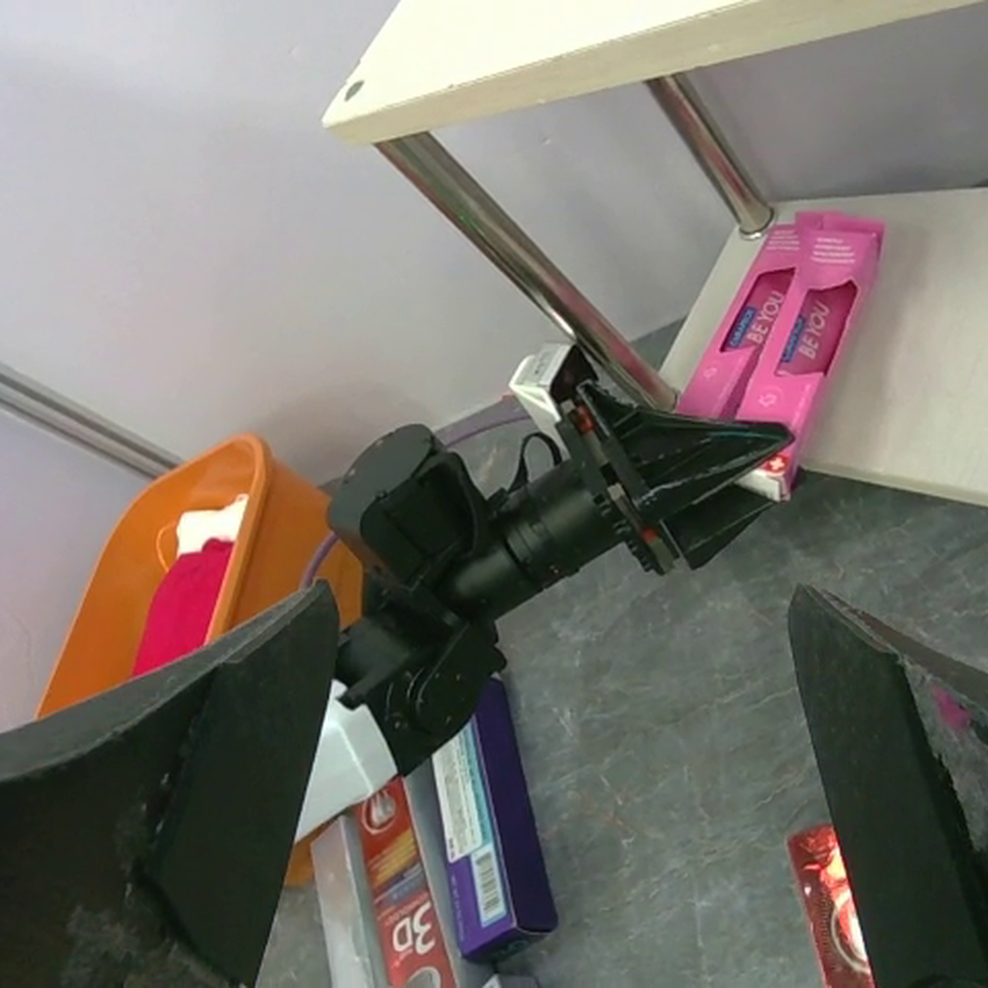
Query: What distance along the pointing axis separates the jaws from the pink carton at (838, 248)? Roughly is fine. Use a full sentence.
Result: To be level with the pink carton at (838, 248), the gripper must still advance 353 millimetres.
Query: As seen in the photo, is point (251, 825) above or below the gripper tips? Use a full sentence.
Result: Point (251, 825) appears below the gripper tips in the photo.
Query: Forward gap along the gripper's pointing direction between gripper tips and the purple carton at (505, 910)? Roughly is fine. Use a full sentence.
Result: Counting only the direction the gripper points, the purple carton at (505, 910) is ahead of the jaw tips by 42 millimetres.
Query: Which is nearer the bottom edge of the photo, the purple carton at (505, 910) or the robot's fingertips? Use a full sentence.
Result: The purple carton at (505, 910) is closer to the bottom edge than the robot's fingertips.
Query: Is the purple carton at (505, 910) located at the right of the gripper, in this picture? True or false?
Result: false
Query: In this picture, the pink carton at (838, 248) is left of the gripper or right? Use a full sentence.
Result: Horizontally, the pink carton at (838, 248) is offset from the gripper to the right.
